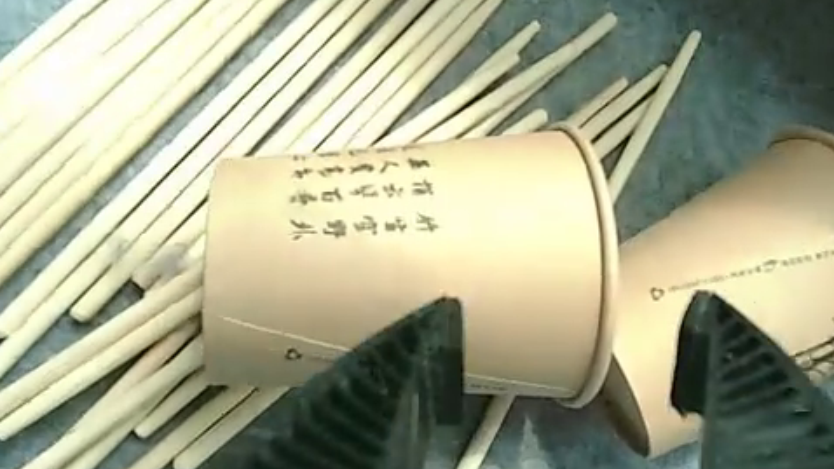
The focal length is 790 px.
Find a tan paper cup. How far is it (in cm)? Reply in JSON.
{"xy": [330, 246], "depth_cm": 17.6}
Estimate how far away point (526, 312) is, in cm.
17.9
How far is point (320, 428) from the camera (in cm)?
9.5
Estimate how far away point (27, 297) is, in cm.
20.2
